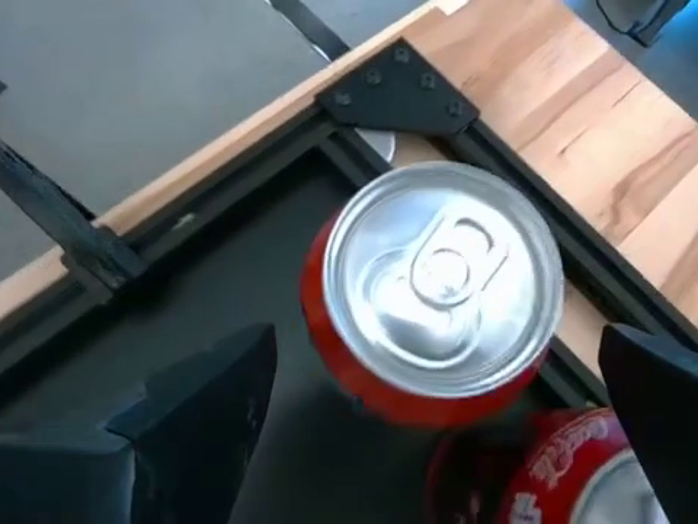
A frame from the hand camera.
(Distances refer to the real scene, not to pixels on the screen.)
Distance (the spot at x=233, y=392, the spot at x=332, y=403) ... 0.138 m.
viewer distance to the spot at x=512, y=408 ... 0.215 m.
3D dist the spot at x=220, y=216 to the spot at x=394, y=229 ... 0.136 m.
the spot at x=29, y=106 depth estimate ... 1.201 m.
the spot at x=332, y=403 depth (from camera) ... 0.216 m.
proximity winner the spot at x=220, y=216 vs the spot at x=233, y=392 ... The spot at x=233, y=392.
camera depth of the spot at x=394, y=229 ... 0.113 m.
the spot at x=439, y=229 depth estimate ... 0.111 m.
